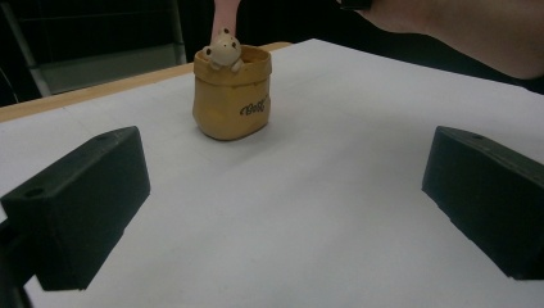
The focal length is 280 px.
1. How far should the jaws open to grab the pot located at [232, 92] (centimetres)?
It measures about 7.4 centimetres.
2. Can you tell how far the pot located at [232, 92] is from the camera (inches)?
Its depth is about 10.3 inches.
